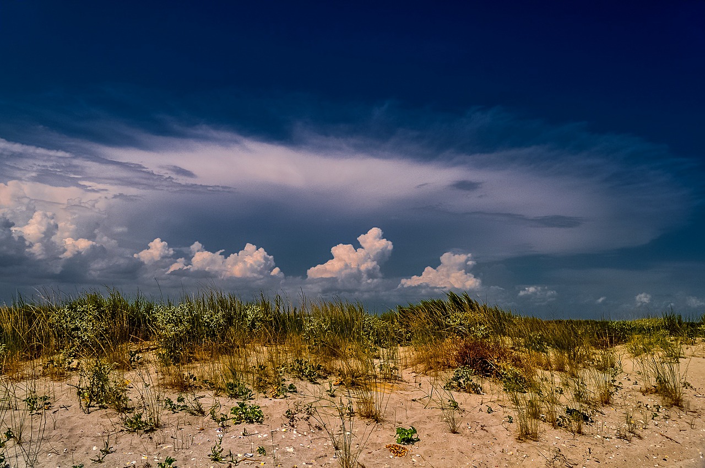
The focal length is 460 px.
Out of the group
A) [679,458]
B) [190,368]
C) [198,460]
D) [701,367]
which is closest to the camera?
[198,460]

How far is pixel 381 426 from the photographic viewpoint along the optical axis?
22.2 feet

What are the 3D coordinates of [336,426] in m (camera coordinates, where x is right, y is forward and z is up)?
(-0.24, 6.71, -2.79)

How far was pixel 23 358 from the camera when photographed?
31.7 ft

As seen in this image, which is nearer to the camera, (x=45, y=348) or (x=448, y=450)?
(x=448, y=450)

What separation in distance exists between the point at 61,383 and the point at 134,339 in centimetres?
361

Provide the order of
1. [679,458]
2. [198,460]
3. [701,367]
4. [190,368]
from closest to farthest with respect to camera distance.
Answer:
[198,460] < [679,458] < [190,368] < [701,367]

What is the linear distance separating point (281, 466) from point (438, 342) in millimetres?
6217

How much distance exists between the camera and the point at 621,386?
937 cm

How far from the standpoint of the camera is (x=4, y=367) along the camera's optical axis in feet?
28.4

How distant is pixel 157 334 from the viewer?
33.9ft

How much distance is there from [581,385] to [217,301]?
8.88m

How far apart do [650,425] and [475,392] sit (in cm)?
288

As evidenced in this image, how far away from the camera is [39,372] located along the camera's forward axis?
336 inches

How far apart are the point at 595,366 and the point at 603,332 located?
5.03 meters

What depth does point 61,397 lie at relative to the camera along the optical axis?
24.2ft

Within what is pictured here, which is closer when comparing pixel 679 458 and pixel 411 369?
pixel 679 458

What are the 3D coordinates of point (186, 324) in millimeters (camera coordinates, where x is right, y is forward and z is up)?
(-3578, 9945, -1946)

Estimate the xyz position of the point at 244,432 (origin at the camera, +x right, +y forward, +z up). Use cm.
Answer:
(-148, 630, -271)

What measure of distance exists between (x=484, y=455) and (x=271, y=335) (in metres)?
6.29

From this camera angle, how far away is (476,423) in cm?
709

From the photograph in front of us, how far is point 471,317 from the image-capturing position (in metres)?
13.1

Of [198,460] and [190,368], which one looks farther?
[190,368]
